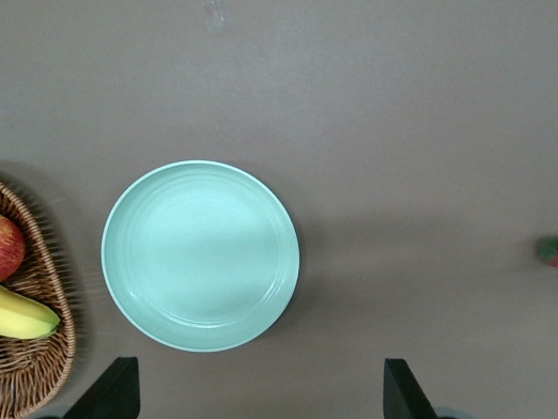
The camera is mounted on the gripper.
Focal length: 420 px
Operator: Depth to the point at (548, 103), please. No need to be exact.
Robot: Around 408mm.
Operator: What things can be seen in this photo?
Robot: A pale turquoise plate, a wicker basket holding a red apple and a banana, and a small green and red object at the right edge.
Operator: From the camera, how far is the point at (173, 339)? No need to be exact.
Robot: 436mm, roughly.
Operator: please estimate depth for the pale green plate at (200, 254)
No need to be exact.
Robot: Approximately 437mm.
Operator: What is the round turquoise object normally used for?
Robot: Serving or eating food.
Operator: How far is the wicker basket at (45, 362) from where the picture was taken? No need to be exact.
Robot: Its depth is about 449mm.
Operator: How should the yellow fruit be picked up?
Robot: Gently, to avoid bruising it.
